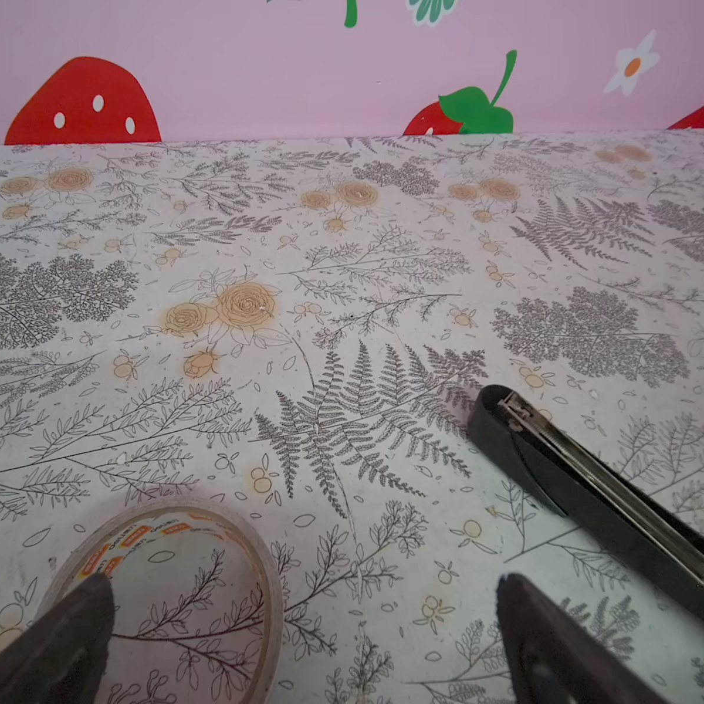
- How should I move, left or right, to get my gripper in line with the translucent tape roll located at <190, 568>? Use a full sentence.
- Horizontally, the translucent tape roll located at <190, 568> is offset from the gripper to the left.
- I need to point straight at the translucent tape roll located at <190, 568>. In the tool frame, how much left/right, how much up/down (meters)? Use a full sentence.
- The alignment correction needed for the translucent tape roll located at <190, 568> in the end effector's frame is 0.052 m left and 0.067 m down.
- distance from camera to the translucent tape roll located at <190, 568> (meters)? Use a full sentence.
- The translucent tape roll located at <190, 568> sits 0.178 m from the camera.
